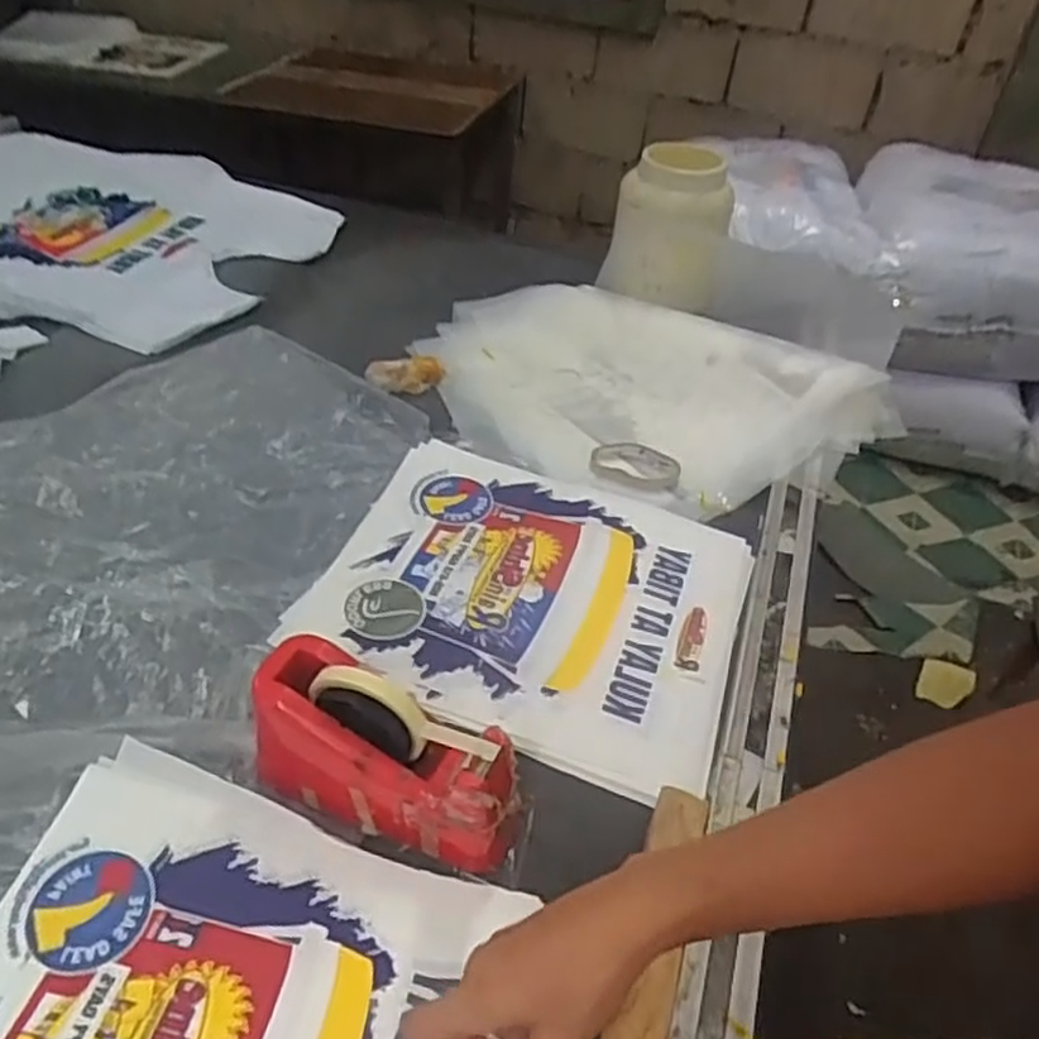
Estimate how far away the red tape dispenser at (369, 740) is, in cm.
60.1
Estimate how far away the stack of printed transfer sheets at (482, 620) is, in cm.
79.9
